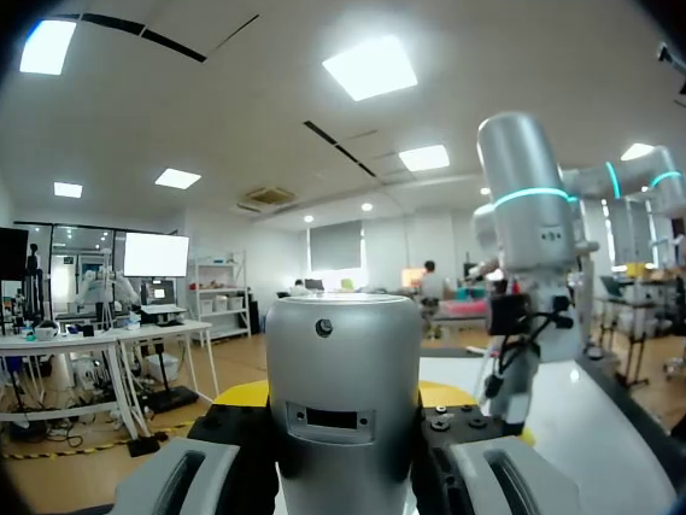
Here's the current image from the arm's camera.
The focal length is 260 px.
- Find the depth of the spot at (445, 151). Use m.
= 2.99
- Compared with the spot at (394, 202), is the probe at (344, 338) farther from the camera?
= No
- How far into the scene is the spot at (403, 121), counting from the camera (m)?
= 2.40
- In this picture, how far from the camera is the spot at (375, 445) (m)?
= 0.06
